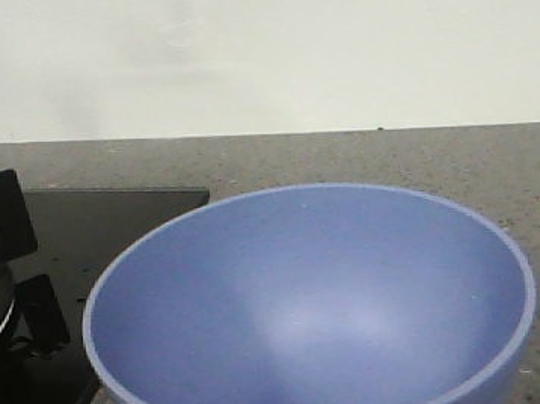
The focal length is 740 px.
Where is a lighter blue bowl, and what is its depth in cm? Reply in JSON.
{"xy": [368, 309], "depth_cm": 31.6}
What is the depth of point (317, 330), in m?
0.32
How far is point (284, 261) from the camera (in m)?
0.32
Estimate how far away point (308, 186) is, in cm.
30.9
